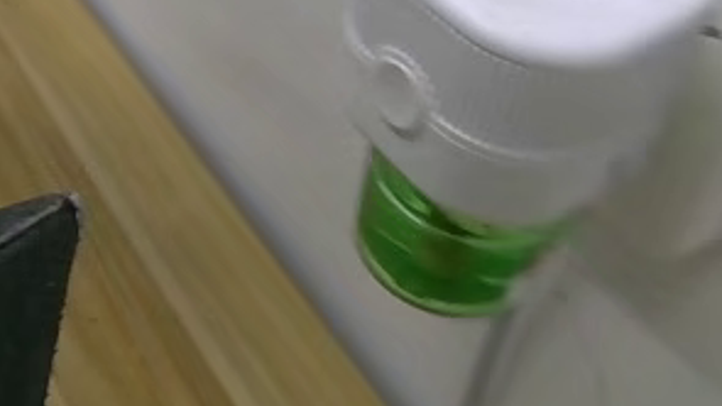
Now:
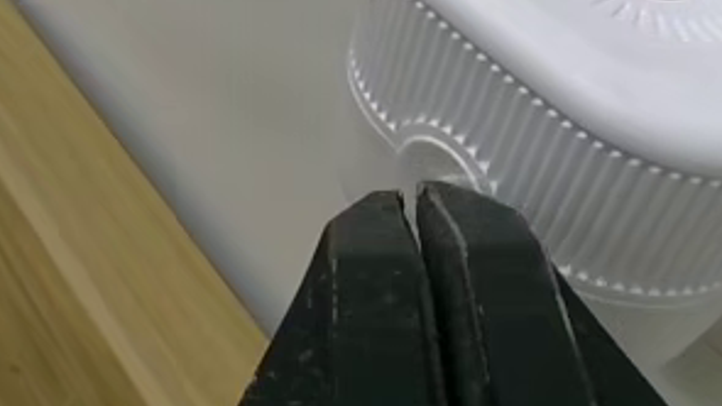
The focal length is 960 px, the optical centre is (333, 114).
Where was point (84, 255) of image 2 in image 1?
[156, 236]
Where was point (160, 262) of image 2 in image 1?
[221, 244]
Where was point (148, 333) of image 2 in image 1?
[209, 303]
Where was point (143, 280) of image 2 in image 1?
[206, 258]
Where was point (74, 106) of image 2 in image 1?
[151, 109]
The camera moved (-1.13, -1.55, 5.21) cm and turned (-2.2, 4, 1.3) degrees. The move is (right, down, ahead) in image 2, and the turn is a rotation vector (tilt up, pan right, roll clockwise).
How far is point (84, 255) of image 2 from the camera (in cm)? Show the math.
Same point in image 1: (156, 236)
Lens distortion: small
Without the rotation = (156, 236) rotated by (2.2, -4, -1.3) degrees = (89, 205)
Shift in y = 205 − 255 = -50 px
Pixels from centre = 205 − 114 = 91 px
Depth = (focal length × move down − pixels from centre × move ahead) / shift = (960 × (-1.55) − 91 × 5.21) / (-50) = (-1488 − 474.11) / (-50) = -1962.11 / (-50) = 39.2 cm
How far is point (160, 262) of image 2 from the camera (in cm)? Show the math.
Same point in image 1: (221, 244)
Lens distortion: small
Without the rotation = (221, 244) rotated by (2.2, -4, -1.3) degrees = (156, 211)
Shift in y = 211 − 262 = -51 px
Pixels from centre = 211 − 114 = 97 px
Depth = (focal length × move down − pixels from centre × move ahead) / shift = (960 × (-1.55) − 97 × 5.21) / (-51) = (-1488 − 505.37) / (-51) = -1993.37 / (-51) = 39.1 cm
